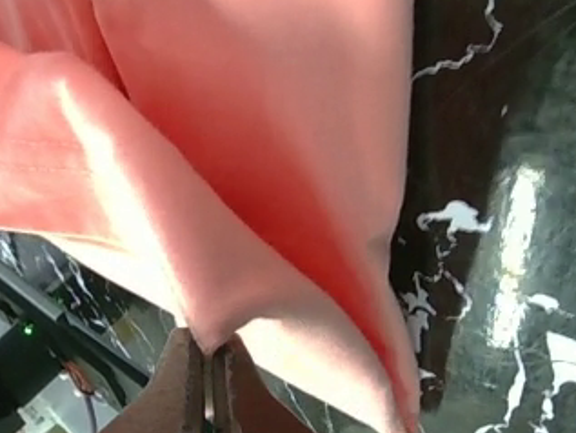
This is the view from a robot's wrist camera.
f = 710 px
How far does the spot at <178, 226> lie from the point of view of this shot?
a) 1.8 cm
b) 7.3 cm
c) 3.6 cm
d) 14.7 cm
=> d)
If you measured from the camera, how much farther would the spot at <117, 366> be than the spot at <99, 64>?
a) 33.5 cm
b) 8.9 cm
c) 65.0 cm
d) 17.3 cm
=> a)
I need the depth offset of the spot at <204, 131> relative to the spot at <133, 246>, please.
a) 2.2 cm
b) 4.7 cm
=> b)
